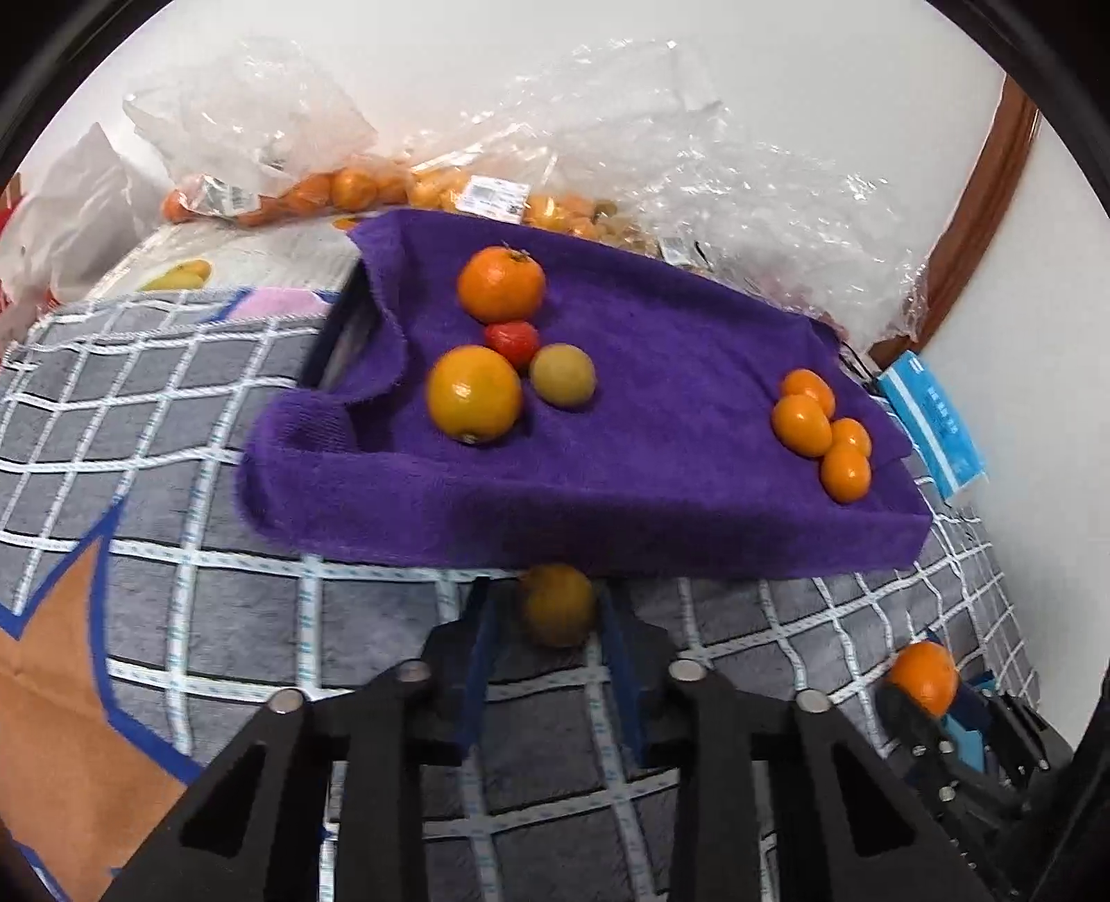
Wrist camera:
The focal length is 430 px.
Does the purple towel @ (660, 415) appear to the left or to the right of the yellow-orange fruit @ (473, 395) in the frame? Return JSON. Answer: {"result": "right"}
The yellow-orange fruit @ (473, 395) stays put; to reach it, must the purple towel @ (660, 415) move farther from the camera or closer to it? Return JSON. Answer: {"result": "closer"}
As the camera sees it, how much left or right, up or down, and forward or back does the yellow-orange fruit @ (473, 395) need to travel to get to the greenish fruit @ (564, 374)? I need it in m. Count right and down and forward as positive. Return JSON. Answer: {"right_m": 0.031, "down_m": -0.015, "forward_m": 0.031}
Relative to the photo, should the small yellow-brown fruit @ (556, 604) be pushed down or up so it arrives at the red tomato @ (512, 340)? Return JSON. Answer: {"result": "up"}
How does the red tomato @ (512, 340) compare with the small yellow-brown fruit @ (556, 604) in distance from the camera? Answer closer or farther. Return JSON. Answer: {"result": "farther"}
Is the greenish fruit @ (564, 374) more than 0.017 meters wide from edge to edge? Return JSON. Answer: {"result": true}
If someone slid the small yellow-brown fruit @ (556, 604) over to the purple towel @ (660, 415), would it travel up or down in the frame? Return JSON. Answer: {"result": "up"}
